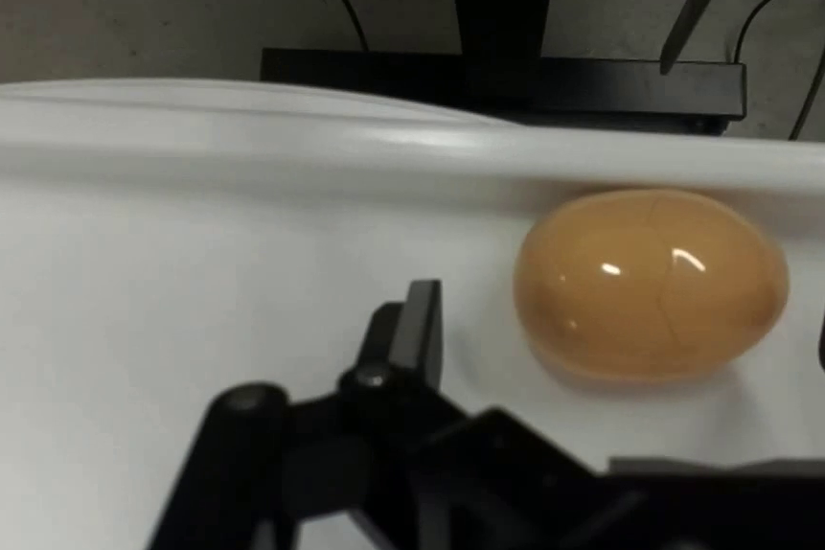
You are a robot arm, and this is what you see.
If I'm looking through this camera, how far away is the glossy tan-brown egg? Reply in plain English.
=> The depth is 0.168 meters.
Is the glossy tan-brown egg small enough across to fit a 0.13 meters opening? (Y/N)
=> Y
